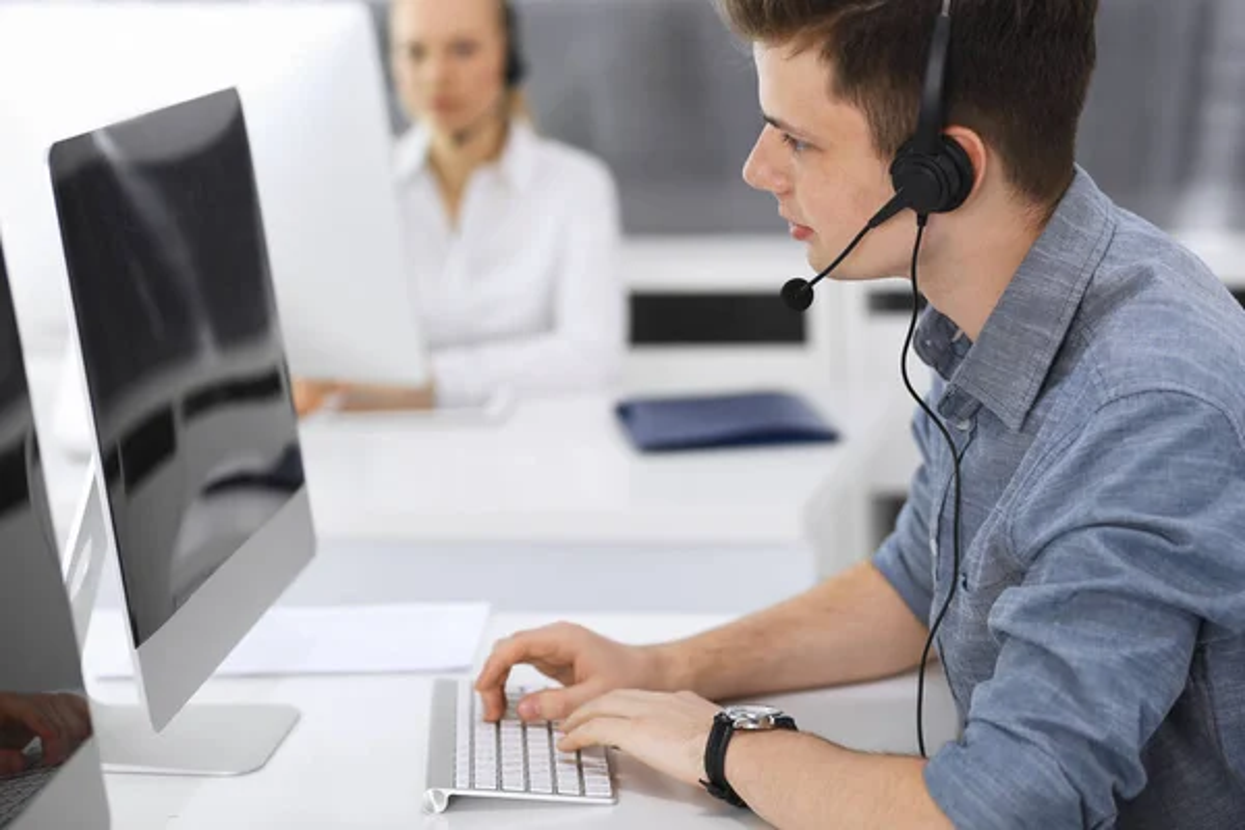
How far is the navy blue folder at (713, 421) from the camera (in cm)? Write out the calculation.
Edge pixels: (621, 428), (822, 416)
Real span: about 20.7 cm
Span in pixels = sqrt((822 - 621)^2 + (428 - 416)^2) = 201 px
Focal length: about 3050 px
Depth = focal length * real span / span in pixels = 3050 * 20.7 / 201 = 314.1 cm
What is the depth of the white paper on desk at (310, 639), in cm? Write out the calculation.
Edge pixels: (87, 645), (484, 637)
Real span: about 32.5 cm
Span in pixels = sqrt((484 - 87)^2 + (645 - 637)^2) = 397 px
Depth = focal length * real span / span in pixels = 3050 * 32.5 / 397 = 249.7 cm
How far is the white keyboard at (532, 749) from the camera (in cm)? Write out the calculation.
Edge pixels: (427, 754), (608, 754)
Real span: about 13.0 cm
Span in pixels = 608 - 427 = 181 px
Depth = focal length * real span / span in pixels = 3050 * 13.0 / 181 = 219.1 cm
